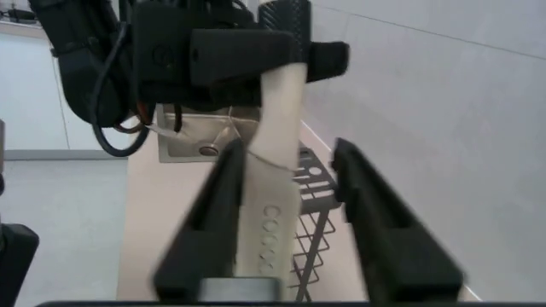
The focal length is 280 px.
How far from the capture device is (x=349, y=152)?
114mm

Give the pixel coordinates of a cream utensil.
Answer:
(276, 196)
